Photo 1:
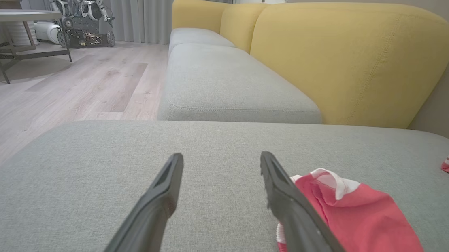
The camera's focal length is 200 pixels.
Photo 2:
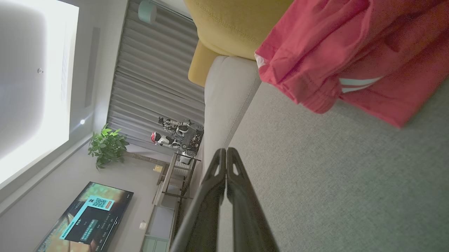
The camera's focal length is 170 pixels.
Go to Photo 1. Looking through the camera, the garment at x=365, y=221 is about 19cm away.
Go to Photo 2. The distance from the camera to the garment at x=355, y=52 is 10cm.
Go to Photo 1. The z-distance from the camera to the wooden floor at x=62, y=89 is 140cm.
